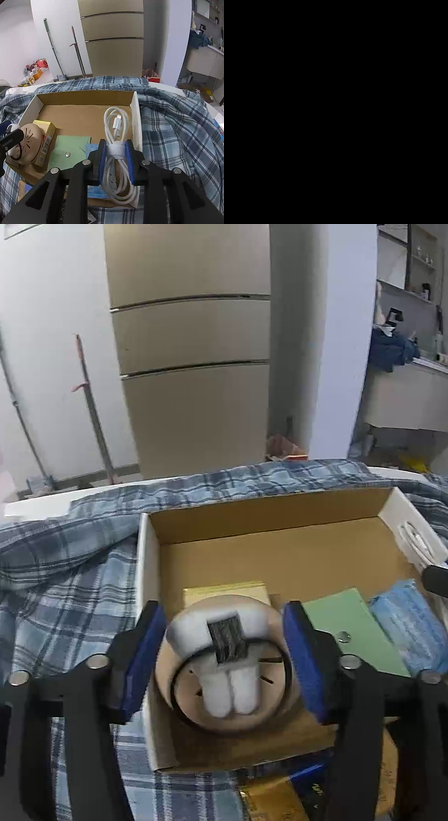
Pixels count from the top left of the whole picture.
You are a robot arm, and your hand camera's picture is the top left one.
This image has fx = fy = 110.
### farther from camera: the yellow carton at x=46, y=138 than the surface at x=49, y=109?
No

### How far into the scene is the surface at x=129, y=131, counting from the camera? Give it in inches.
Approx. 7.0 in

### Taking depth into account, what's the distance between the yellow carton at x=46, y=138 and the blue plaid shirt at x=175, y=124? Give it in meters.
Approx. 0.240 m

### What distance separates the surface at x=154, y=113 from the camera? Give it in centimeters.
Approx. 20.0 cm

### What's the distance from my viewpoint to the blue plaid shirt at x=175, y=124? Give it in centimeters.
Approx. 17.5 cm

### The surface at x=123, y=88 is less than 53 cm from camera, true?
Yes

